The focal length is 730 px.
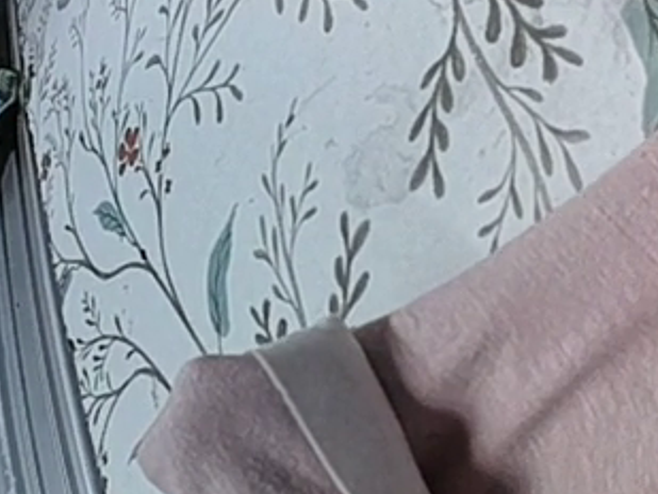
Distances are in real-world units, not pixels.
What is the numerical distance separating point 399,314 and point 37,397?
0.20 meters

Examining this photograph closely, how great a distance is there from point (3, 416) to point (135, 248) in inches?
5.35

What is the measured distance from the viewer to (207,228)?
0.552 ft

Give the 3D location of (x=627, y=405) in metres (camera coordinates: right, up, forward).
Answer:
(0.032, -0.017, 0.073)

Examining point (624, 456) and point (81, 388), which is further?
point (81, 388)

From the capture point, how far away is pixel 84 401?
21.4cm

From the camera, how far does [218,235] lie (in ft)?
0.54

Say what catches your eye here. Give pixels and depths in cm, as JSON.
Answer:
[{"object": "cream waistband", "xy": [356, 439], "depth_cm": 8.5}]

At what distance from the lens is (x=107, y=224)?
0.724ft

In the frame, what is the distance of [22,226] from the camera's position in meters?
0.30

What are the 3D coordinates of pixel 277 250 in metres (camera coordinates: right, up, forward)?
(-0.010, -0.001, 0.144)

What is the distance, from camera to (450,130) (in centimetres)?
11.3

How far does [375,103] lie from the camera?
128 mm

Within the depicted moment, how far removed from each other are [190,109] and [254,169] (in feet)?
0.14

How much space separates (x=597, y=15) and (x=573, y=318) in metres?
0.04

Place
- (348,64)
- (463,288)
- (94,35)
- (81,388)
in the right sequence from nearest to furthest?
(463,288) → (348,64) → (81,388) → (94,35)

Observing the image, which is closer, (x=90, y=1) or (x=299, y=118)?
(x=299, y=118)

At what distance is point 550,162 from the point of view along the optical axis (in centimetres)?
9.7
